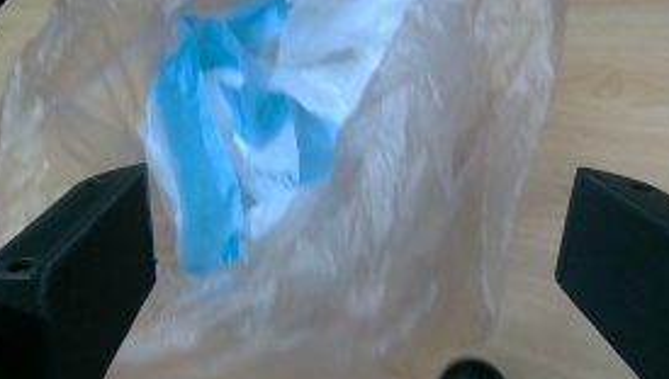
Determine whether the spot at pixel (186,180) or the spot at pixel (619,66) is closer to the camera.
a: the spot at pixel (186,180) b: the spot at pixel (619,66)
a
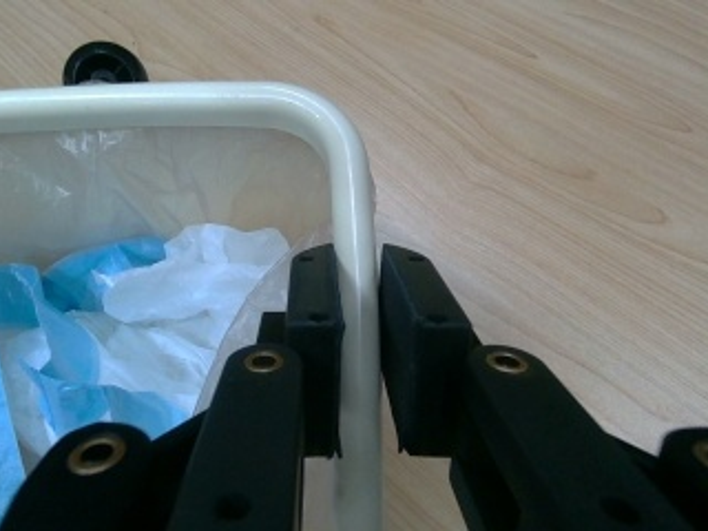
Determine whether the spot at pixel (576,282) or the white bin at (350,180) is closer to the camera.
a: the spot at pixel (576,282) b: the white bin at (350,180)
b
